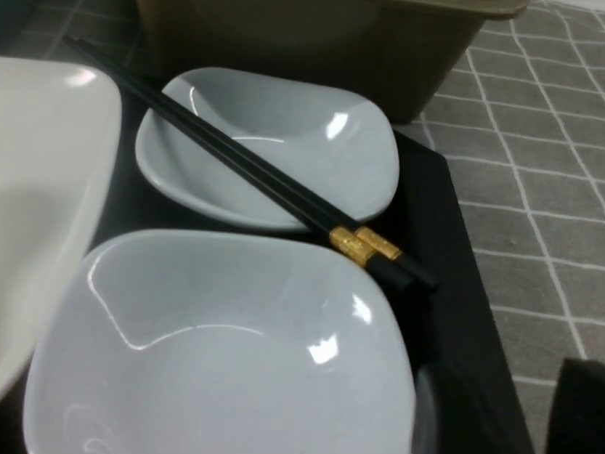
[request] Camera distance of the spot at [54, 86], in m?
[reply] Measured from the camera, the spot at [54, 86] is 0.349 m away.
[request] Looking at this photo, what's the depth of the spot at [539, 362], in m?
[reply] The estimated depth of the spot at [539, 362] from the camera is 0.293 m.
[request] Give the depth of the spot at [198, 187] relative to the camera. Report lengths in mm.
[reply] The z-distance from the camera to the spot at [198, 187] is 322 mm.
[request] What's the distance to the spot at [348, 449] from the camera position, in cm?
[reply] Measured from the camera, the spot at [348, 449] is 23.3 cm away.
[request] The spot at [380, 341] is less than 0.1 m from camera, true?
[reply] nope
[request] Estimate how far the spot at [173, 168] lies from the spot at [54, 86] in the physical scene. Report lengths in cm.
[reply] Going straight from the spot at [54, 86] to the spot at [173, 168] covers 8.5 cm.
